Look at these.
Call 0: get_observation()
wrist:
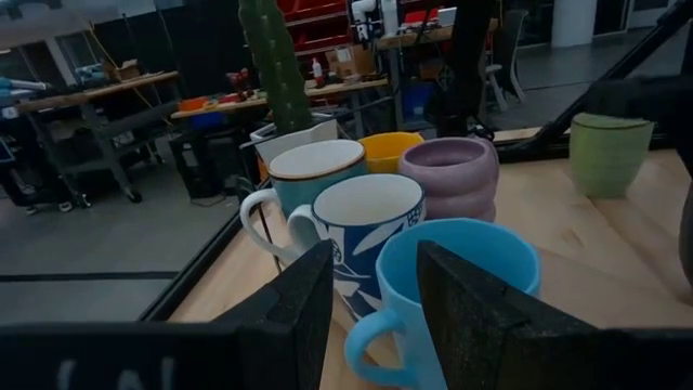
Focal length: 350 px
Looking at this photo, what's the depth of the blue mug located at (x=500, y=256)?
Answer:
about 0.20 m
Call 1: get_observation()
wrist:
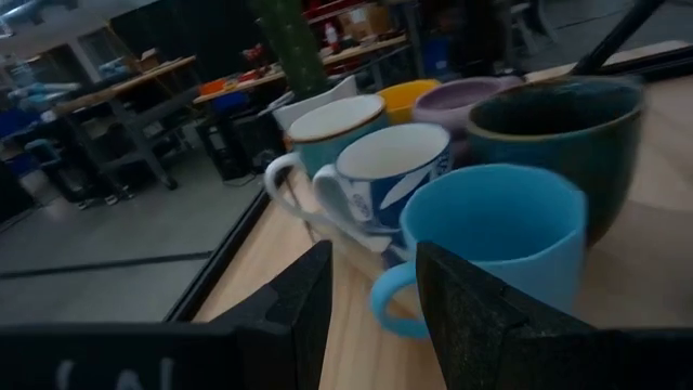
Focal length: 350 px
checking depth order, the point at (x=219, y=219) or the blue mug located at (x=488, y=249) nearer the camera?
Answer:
the blue mug located at (x=488, y=249)
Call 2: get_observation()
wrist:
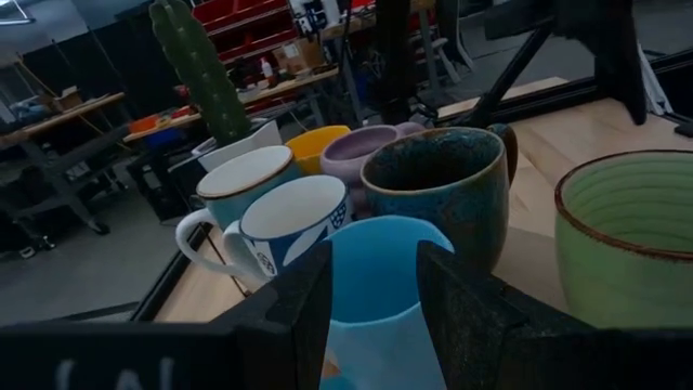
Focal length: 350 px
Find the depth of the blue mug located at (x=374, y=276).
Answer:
about 0.23 m
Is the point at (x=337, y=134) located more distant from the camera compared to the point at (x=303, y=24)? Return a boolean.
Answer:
false
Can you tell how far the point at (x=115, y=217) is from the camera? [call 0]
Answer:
about 2.80 m
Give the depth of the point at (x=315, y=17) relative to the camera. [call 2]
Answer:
about 2.24 m
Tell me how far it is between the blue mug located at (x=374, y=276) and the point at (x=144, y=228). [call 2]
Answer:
about 3.03 m
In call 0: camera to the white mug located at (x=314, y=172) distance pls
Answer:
about 0.29 m
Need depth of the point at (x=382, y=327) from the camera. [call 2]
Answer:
about 0.15 m
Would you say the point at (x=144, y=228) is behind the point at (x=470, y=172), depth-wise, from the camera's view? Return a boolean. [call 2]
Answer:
true
